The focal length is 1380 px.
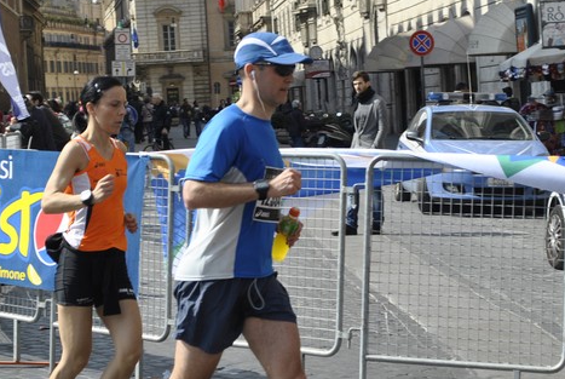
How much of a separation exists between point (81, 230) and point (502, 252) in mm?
2062

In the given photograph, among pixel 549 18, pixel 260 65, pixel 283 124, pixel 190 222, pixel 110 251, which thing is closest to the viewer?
pixel 260 65

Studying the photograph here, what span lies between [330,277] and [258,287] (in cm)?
217

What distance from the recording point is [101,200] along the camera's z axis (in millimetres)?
6036

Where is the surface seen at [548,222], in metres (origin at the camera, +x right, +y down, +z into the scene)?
(1.34, 0.16, 6.94)

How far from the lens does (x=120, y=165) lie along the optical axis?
6474 millimetres

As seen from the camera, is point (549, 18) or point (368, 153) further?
point (549, 18)

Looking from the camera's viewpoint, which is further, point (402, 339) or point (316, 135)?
point (316, 135)

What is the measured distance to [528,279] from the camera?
6869 millimetres

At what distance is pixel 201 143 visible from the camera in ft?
16.5

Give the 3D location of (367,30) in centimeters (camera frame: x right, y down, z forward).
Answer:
(308, -577, 5027)

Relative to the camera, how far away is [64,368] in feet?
20.3

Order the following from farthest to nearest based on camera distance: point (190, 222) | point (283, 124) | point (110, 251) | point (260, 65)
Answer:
point (283, 124)
point (190, 222)
point (110, 251)
point (260, 65)

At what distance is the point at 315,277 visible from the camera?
7.28 meters

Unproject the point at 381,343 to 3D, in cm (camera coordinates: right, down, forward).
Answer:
(52, 81, 728)

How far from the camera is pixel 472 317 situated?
6.94 m

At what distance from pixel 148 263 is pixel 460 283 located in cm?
189

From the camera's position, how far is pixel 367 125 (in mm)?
16494

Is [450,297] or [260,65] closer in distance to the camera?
[260,65]

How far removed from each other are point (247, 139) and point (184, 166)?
109 inches

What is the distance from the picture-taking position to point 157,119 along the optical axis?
1551 inches

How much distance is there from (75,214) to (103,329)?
1973 mm

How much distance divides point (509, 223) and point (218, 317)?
7.59ft
